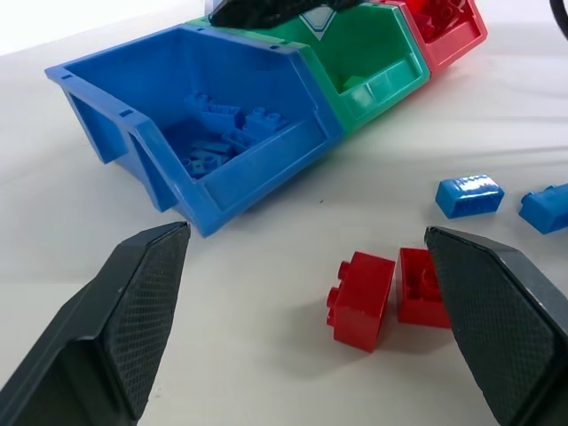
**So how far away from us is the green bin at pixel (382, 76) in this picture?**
11.3 inches

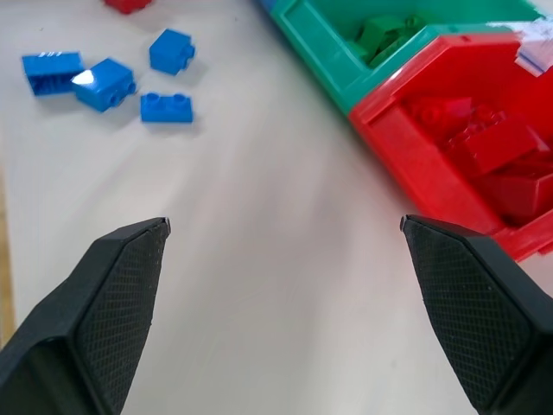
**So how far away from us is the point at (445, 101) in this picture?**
8.0 inches

